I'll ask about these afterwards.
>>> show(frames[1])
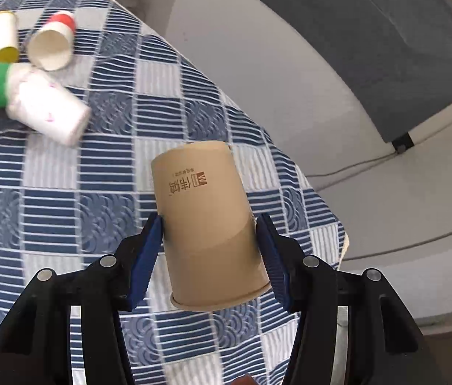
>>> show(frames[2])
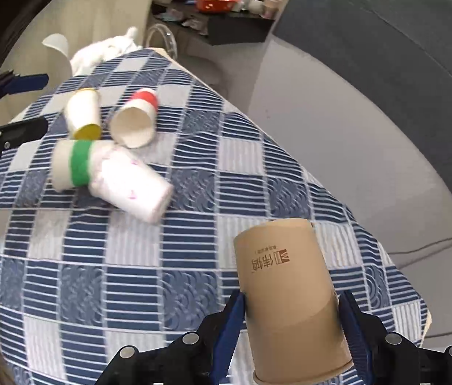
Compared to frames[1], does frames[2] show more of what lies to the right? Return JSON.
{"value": "no"}
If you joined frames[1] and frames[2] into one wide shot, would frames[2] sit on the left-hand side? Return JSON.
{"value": "yes"}
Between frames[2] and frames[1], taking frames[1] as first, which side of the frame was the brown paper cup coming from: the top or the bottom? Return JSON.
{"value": "the top"}
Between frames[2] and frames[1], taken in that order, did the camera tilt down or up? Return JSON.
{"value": "down"}
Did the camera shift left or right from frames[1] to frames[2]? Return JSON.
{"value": "left"}
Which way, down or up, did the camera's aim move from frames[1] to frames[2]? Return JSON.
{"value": "up"}
